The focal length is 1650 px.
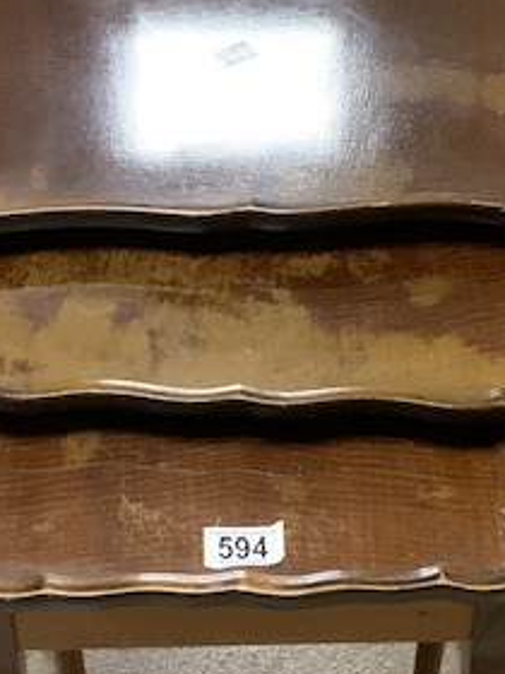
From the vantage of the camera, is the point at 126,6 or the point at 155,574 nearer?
the point at 155,574

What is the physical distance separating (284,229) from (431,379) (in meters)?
0.17

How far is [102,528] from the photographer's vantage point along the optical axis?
0.99 m

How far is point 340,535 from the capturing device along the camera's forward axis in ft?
3.21

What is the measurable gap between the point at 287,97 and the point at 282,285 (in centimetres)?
17

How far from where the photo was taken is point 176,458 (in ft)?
3.38

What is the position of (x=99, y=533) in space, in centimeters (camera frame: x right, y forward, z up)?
(-9, 98, -12)

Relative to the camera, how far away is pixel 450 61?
1.24 meters

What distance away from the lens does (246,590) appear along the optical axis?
0.95 m

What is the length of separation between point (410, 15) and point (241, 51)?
138 millimetres

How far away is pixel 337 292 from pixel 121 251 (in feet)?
0.50

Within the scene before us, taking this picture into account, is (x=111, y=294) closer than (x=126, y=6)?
Yes

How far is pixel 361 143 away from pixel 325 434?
0.24 meters

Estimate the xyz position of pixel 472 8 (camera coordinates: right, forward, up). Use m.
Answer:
(0.17, 1.29, 0.25)

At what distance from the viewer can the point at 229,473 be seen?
1018mm

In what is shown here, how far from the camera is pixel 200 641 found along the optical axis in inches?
39.3

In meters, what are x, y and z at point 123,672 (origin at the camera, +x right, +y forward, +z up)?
(-0.12, 1.58, -0.33)

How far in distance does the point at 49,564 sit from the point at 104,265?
9.4 inches

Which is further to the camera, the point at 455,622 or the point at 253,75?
the point at 253,75

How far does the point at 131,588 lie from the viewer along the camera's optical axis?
0.95m

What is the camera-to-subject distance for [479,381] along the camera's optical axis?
3.36ft
